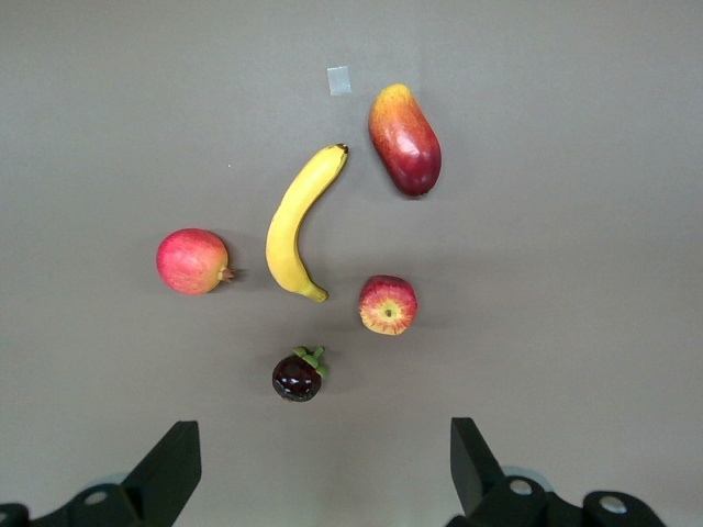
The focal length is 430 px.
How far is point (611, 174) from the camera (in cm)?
50.4
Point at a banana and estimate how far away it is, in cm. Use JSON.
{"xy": [321, 170], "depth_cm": 47.8}
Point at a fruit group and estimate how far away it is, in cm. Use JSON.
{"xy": [403, 137], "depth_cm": 44.9}
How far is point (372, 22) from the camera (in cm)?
47.1
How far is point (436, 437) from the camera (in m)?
0.589
